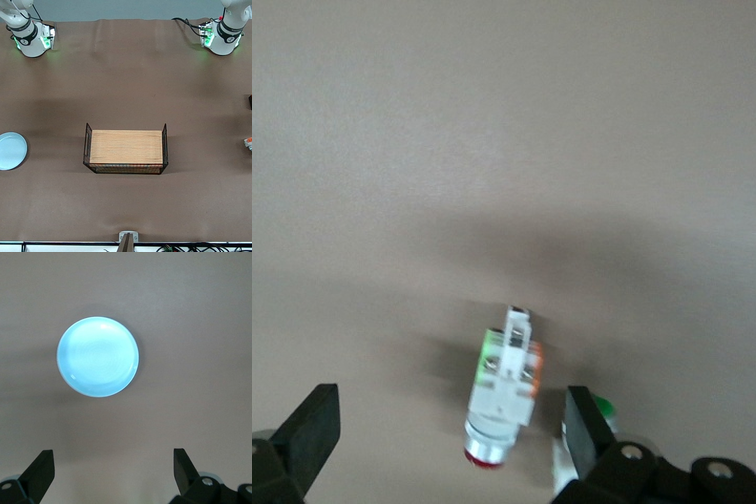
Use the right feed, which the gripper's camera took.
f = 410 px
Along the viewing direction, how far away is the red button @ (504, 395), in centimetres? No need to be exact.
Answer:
20cm.
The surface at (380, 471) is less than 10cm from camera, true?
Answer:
No.
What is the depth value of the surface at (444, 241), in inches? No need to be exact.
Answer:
9in.
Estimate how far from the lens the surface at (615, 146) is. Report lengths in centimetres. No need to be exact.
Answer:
22cm.
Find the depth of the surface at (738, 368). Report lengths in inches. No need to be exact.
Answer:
9in.
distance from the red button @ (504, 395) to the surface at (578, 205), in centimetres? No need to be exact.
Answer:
11cm.
